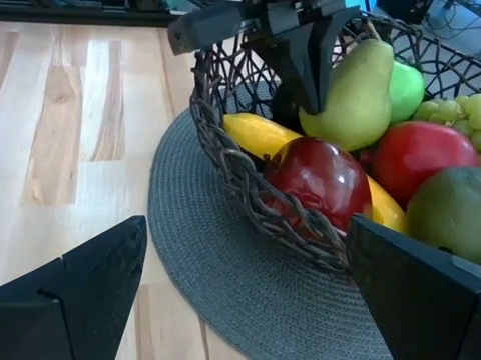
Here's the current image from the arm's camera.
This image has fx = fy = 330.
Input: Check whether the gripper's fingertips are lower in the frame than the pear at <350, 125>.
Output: yes
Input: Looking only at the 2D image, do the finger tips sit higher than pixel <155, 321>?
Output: yes
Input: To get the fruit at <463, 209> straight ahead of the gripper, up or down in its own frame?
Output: down
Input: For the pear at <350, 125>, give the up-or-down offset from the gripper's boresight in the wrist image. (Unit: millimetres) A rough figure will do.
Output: 4 millimetres up
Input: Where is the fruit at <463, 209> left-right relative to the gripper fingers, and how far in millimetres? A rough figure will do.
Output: 134 millimetres right
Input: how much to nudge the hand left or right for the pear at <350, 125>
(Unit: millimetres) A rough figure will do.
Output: 90 millimetres right
